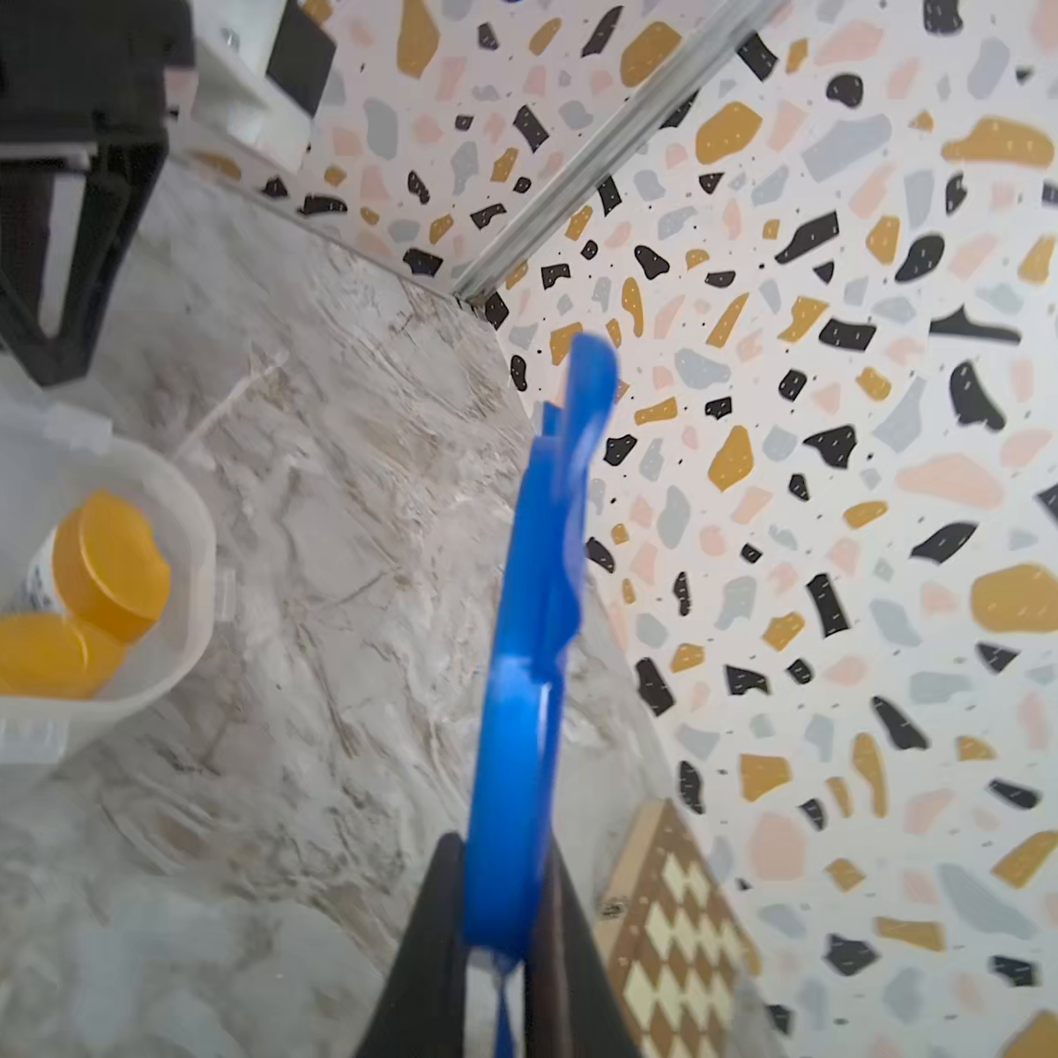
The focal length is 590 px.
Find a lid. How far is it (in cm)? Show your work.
Pixel: (112, 570)
Opposite edges: (67, 517), (157, 619)
Apparent size = √((157 − 67)² + (619 − 517)²) = 136 px
Physical size ≈ 3.7 cm
Distance from the camera = focal length × physical size ÷ apparent size = 590 × 3.7 ÷ 136 = 16.1 cm
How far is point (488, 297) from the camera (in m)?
0.804
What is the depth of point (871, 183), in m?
0.546
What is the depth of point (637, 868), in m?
0.450
